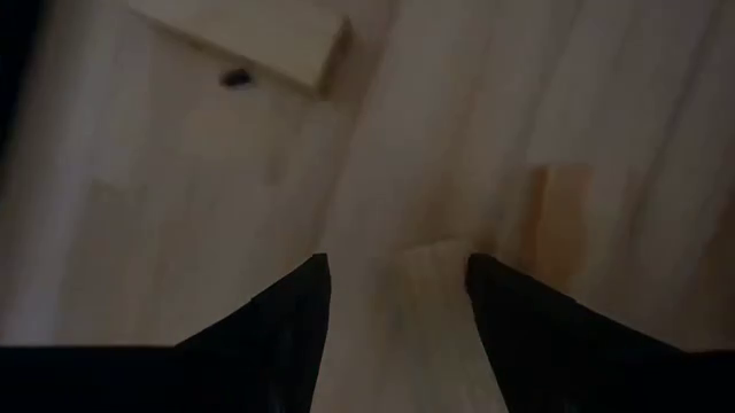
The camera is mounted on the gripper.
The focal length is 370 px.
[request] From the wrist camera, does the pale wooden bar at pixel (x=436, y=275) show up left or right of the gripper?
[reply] Confirmed: right.
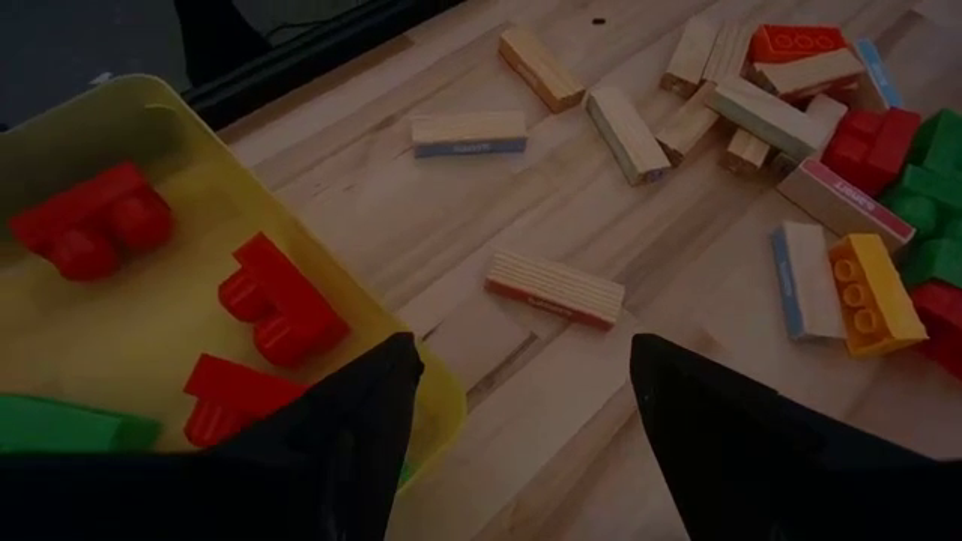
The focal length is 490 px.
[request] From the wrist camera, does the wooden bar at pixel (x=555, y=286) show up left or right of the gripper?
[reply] Confirmed: right.
